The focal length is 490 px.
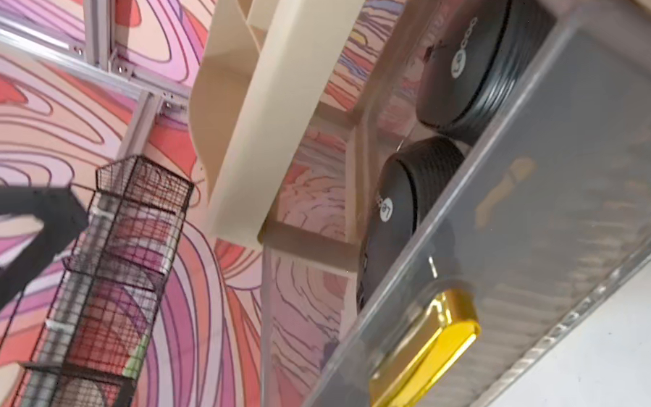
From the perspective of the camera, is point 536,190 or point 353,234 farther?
point 353,234

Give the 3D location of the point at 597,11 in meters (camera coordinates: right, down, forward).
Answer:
(0.050, -0.033, 0.085)

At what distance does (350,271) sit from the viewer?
29.2cm

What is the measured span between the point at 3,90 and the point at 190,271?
0.35 meters

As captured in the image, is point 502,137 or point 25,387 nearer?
point 502,137

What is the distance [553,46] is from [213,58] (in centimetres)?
32.8

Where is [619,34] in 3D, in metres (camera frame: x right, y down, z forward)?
(0.056, -0.030, 0.087)

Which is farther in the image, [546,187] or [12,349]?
[12,349]

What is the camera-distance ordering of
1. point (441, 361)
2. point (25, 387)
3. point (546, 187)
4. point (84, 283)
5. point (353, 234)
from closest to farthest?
point (546, 187) < point (441, 361) < point (353, 234) < point (25, 387) < point (84, 283)

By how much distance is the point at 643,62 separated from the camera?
0.295 ft

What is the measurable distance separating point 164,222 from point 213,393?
0.804 ft

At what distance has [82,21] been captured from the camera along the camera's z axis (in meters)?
0.73

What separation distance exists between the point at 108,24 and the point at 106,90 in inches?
4.36

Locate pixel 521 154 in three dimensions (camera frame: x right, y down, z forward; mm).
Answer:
(44, -10, 103)

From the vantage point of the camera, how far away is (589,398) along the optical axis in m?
0.30

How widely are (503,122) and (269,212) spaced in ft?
0.68

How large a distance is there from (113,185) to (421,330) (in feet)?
2.31

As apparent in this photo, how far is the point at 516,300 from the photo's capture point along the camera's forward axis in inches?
5.42

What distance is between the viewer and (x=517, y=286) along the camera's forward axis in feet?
0.44

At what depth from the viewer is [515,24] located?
171 mm

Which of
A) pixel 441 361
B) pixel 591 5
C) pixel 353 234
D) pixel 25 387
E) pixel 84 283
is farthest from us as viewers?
pixel 84 283

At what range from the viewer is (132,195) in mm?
763

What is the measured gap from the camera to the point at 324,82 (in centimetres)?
23.2
